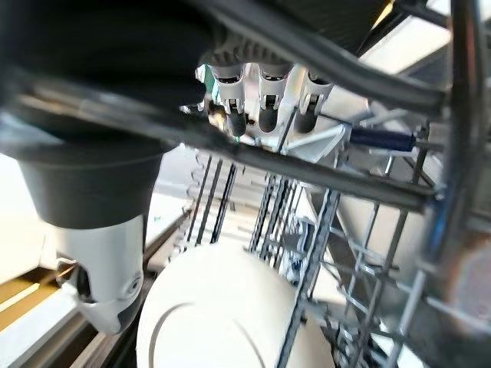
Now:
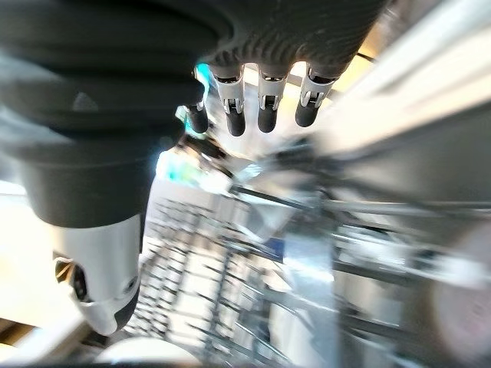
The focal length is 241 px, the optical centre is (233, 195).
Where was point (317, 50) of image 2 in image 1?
on the gripper
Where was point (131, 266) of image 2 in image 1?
on the gripper
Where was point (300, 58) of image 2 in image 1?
on the gripper
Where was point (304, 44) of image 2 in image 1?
on the gripper
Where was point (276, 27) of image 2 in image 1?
on the gripper
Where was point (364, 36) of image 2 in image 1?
on the gripper
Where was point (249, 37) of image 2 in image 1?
on the gripper
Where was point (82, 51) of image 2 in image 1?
on the gripper
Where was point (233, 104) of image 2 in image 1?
on the gripper
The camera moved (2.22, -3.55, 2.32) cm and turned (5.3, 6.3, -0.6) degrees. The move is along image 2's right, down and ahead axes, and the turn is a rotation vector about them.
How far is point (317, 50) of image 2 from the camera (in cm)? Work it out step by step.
Match in image 1: it moves with the camera, so can't triangulate
Depth by eye ≈ 8.0 cm
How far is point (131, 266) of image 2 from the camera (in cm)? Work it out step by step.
Match in image 1: it moves with the camera, so can't triangulate
Depth by eye ≈ 8.6 cm
